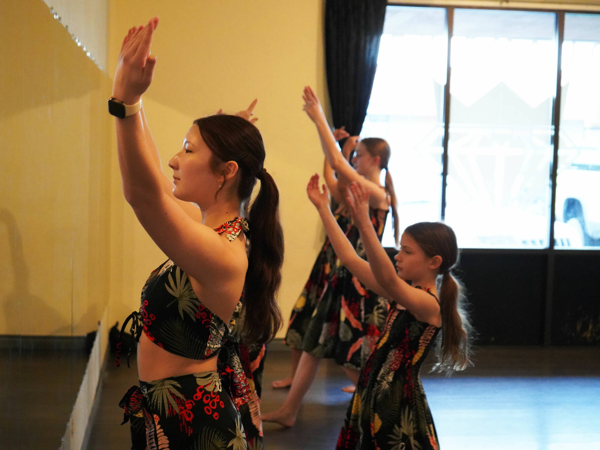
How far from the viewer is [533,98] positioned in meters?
5.39

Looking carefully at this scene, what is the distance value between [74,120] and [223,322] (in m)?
1.36

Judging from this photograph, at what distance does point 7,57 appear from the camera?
126cm

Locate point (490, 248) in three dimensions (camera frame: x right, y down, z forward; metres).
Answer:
(1.58, 0.19, 5.33)

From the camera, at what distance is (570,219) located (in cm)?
546

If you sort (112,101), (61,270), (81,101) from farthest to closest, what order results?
(81,101)
(61,270)
(112,101)

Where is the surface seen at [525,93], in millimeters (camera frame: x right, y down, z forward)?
(1877, -1095, 5388)

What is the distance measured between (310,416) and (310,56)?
2.79 metres

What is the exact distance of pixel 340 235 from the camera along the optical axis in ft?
7.56

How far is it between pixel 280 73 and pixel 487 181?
1.94m

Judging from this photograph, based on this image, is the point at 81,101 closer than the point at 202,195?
No

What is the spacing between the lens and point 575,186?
5.44 meters

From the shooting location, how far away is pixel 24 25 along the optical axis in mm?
1422

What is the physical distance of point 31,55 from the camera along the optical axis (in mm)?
1529

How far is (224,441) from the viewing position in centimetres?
129

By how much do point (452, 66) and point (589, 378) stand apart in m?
2.61

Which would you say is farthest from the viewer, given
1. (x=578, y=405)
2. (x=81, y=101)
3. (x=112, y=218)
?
(x=112, y=218)

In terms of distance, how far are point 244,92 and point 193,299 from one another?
3894mm

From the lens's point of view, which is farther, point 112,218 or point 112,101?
point 112,218

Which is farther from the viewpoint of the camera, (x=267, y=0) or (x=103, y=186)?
(x=267, y=0)

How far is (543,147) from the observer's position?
5.40 m

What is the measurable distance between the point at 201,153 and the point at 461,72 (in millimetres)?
4357

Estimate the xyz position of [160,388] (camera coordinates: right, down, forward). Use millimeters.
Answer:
(-283, 330, 1305)
